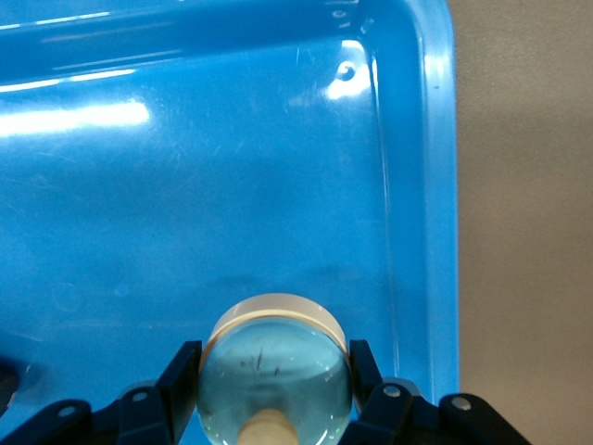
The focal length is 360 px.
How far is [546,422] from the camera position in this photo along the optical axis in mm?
217

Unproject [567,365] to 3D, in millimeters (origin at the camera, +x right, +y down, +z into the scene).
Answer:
(157, 83, 207)

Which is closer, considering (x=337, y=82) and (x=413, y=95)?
(x=413, y=95)

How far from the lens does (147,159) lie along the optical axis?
0.172 meters

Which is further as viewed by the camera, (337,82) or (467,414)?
(337,82)

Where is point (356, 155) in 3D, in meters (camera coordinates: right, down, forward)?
(0.028, -0.033, 0.171)

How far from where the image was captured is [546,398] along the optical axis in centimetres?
21.3

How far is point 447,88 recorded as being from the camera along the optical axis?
0.449ft

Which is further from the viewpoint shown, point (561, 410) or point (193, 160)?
point (561, 410)

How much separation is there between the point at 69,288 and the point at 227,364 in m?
0.121

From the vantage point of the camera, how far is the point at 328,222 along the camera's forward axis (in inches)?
7.11

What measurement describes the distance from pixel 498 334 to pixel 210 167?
0.595 feet

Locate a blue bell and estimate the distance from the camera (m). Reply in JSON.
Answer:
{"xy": [275, 371], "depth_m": 0.119}

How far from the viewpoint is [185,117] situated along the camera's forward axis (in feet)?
0.548

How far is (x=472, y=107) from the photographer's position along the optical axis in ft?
0.555

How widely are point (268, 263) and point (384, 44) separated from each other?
0.115 m

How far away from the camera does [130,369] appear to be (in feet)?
0.669

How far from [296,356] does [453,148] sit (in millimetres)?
100
